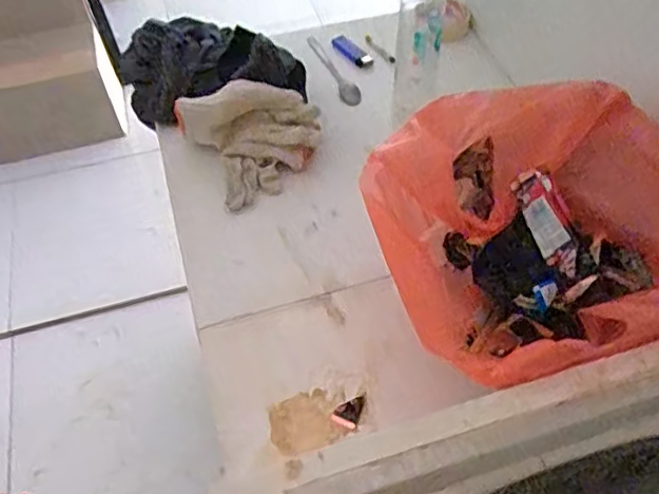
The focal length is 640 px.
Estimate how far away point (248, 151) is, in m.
0.753
